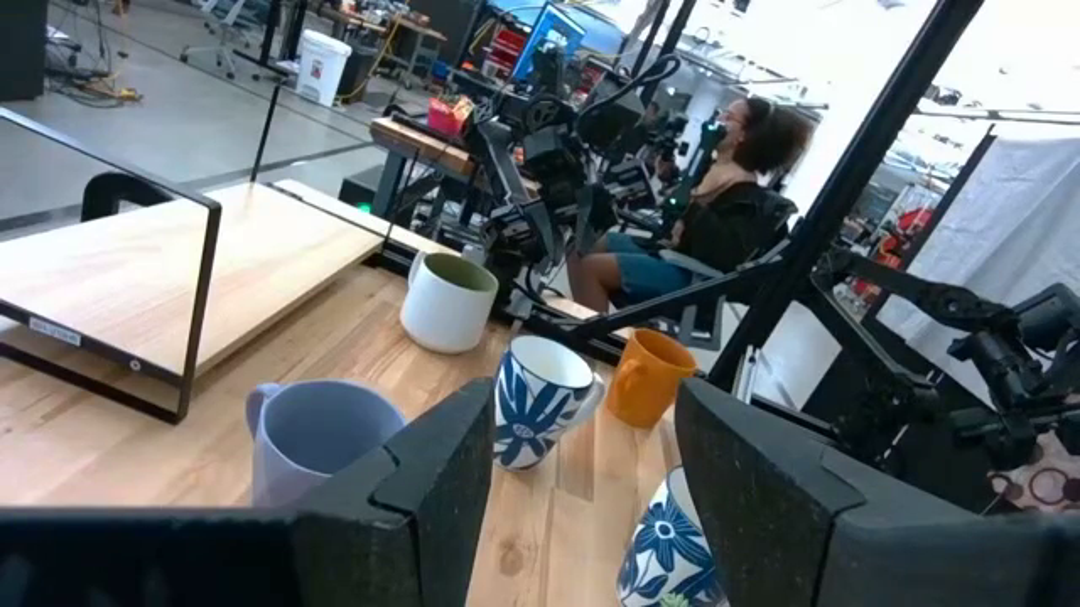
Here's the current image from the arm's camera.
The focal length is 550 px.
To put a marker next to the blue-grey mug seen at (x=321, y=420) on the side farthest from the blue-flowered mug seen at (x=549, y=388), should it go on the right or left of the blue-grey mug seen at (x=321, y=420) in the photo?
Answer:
left
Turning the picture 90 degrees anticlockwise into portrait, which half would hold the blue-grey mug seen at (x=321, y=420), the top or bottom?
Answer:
bottom
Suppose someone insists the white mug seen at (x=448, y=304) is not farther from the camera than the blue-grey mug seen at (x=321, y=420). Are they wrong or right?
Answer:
wrong
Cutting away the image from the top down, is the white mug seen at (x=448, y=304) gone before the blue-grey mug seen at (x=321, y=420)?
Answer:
yes
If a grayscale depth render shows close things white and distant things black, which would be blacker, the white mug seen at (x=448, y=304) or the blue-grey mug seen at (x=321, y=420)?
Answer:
the white mug
